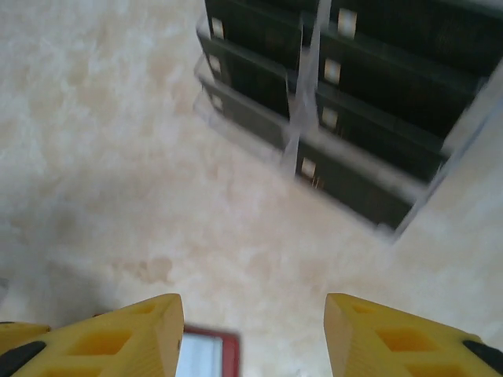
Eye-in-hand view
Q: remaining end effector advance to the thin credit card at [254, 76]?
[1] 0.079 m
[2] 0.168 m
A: [2]
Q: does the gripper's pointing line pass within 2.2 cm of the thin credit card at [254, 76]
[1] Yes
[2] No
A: [2]
